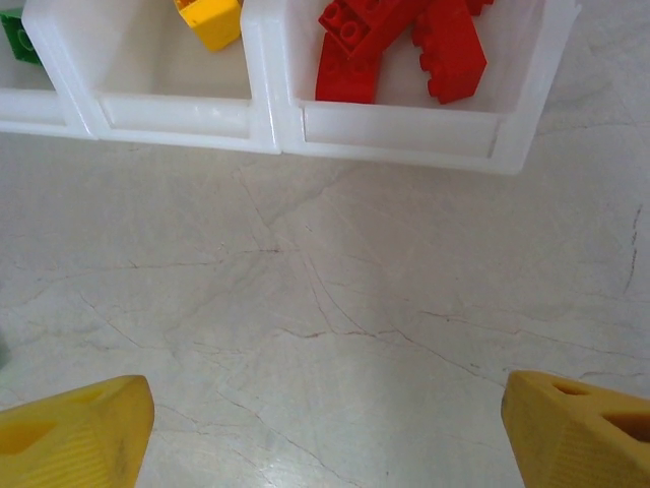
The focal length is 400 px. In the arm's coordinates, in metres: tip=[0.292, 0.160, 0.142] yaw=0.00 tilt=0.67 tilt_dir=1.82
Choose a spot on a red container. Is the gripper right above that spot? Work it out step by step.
Red container: at (400, 130)
Where the gripper would land: (372, 353)
Gap right in the picture: about 0.021 m
Gap up in the picture: about 0.105 m
Picture right, in the arm's axes = (cos(yaw), sin(yaw)) = (cos(0.00), sin(0.00)) = (1.000, 0.000)
Picture up, in the arm's axes = (-sin(yaw), cos(yaw)) = (0.000, 1.000)
Move = gap right * picture right + gap up * picture up = 0.021 * (1.000, 0.000) + 0.105 * (0.000, 1.000) = (0.021, 0.105) m
Target = tip + move = (0.292, 0.160) + (0.021, 0.105) = (0.313, 0.265) m
Distance to move = sqrt(0.021^2 + 0.105^2) = 0.107 m
Lined up (within 0.02 m)? 0.107 >= 0.02, so no
